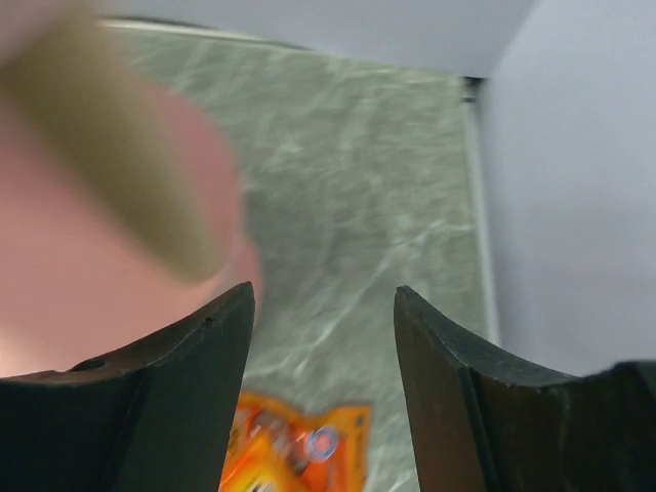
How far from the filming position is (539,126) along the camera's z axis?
0.41 metres

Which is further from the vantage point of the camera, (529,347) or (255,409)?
(529,347)

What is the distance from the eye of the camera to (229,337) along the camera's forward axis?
0.382 ft

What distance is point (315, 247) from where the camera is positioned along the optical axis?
0.42 meters

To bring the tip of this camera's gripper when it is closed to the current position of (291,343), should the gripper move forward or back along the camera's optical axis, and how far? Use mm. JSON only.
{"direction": "forward", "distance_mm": 232}

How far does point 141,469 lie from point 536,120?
45.9 cm

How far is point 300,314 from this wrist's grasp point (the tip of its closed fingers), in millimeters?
250

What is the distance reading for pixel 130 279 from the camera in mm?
197

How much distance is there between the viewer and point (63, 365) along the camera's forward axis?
0.609 feet

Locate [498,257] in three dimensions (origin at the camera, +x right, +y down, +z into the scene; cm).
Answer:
(18.3, 1.6, 45.2)

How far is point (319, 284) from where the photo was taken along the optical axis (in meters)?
0.41

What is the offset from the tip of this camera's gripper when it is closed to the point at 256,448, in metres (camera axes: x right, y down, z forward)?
(-0.058, 0.146, 0.172)

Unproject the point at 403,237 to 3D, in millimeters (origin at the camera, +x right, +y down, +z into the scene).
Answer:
(72, -7, 434)

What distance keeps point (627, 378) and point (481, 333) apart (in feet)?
1.31

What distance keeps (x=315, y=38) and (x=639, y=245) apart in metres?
0.41

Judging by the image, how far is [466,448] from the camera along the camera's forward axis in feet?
0.22

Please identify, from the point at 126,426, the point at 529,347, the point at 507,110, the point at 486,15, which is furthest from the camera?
the point at 507,110

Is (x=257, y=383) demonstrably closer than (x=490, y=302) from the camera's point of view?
Yes

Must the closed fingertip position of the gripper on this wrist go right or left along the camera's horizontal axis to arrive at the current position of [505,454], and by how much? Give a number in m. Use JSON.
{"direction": "right", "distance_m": 0.029}

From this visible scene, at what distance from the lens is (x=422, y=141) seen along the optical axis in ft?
1.57

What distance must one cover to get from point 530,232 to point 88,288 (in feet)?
1.30

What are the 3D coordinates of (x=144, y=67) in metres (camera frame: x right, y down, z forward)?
(-0.227, -0.209, 0.471)

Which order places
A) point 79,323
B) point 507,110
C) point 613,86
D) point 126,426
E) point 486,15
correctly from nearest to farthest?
point 126,426
point 79,323
point 613,86
point 486,15
point 507,110

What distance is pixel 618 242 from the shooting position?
0.999 ft

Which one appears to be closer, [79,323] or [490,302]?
[79,323]

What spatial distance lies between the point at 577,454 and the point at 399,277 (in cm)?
37.8

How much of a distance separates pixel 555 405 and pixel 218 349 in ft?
0.28
